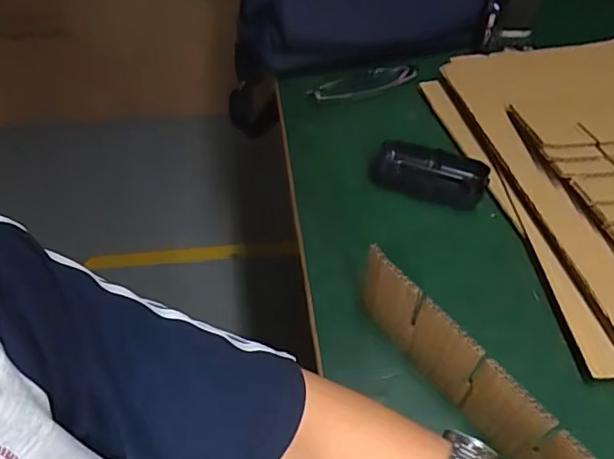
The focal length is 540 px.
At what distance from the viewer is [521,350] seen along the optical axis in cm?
45.3

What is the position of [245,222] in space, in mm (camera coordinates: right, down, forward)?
(-136, -14, 1196)

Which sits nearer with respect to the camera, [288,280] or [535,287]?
[535,287]

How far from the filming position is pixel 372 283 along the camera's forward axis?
43.5 centimetres

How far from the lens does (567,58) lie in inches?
24.26

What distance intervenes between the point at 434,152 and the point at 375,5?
338mm

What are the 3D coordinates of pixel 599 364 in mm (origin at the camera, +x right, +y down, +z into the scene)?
(223, 103, 415)

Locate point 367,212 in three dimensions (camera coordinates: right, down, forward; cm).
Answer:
(6.2, -1.7, 55.2)

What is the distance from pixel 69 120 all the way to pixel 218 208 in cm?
58.0

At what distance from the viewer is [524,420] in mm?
349

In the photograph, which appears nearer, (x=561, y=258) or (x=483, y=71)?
(x=561, y=258)

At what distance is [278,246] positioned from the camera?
125.7cm

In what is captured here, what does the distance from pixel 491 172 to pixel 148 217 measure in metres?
1.099

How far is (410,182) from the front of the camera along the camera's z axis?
0.555 m

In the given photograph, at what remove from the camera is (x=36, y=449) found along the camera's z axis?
0.718 ft

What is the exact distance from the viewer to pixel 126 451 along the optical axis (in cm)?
27.0

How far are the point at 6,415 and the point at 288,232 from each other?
0.934 m

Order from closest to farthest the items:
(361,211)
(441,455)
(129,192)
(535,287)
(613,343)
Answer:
(441,455)
(613,343)
(535,287)
(361,211)
(129,192)

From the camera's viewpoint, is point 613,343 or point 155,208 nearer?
point 613,343

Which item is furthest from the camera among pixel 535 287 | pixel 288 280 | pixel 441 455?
pixel 288 280

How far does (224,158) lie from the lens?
1.148 metres

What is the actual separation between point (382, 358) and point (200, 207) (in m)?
0.931

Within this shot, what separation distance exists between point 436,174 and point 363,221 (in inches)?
3.46
